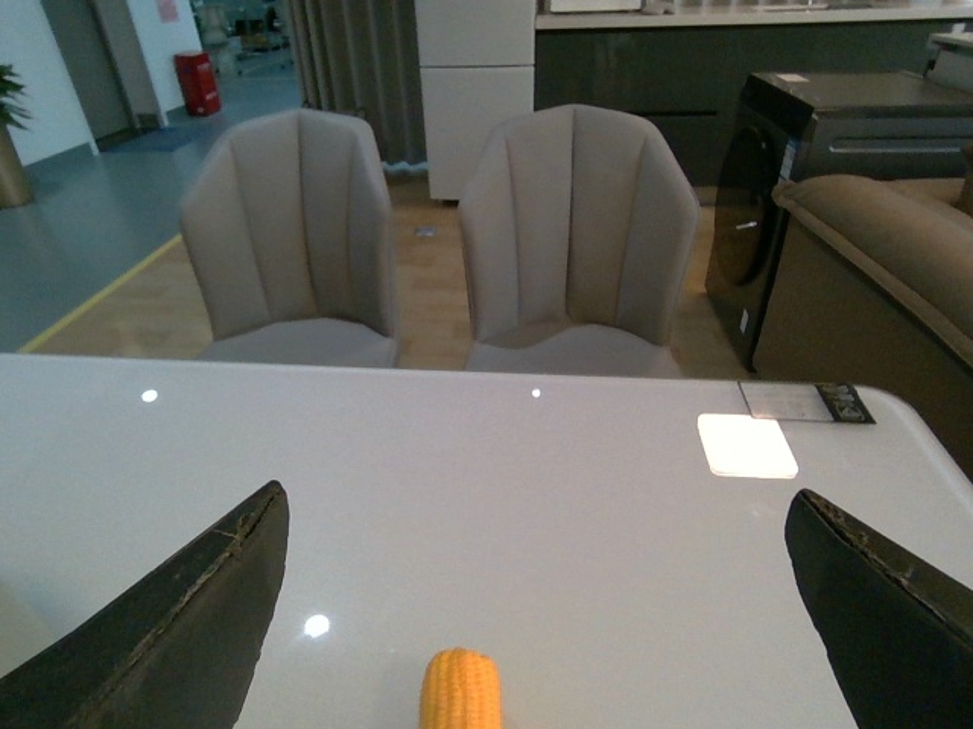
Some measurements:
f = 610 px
Prompt: The corn at pixel 461,684 is on the left or the right of the end effector?
Response: The answer is left.

Prompt: How far forward is the corn at pixel 461,684, measured from the fingertips along where the gripper points in inches?
Response: About 5.6 inches along the axis.

Prompt: What is the up/down distance the TCP must travel in the tool frame to align with the corn at pixel 461,684 in inches?
Response: Jog 10.7 inches down.

